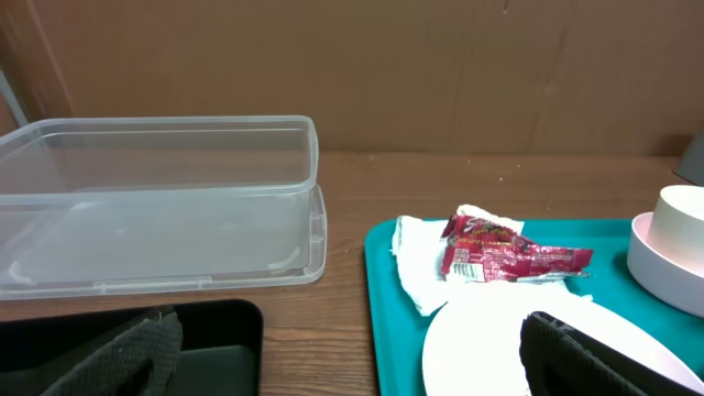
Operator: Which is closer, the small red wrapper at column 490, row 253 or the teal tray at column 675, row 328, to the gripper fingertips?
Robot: the small red wrapper
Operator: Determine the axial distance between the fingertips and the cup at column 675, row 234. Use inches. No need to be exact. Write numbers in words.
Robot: seven inches
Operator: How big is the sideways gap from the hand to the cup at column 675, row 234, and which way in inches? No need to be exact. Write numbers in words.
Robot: right by eleven inches
